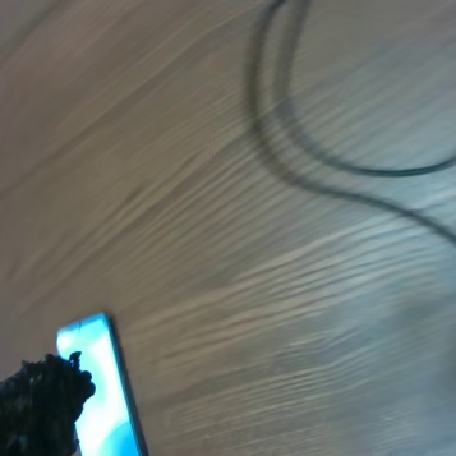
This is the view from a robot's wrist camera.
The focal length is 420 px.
From the jaws, how far left or right is the phone at column 109, row 433? No need to be exact. Spell it out. -> left by seventeen centimetres
Wrist camera view: which way, up or down, to aim the gripper at the phone at column 109, row 433? -> down
Tell me whether the jaws would still fall short of the phone at column 109, row 433 once pushed 9.6 centimetres along their axis. (Y/N) -> Y
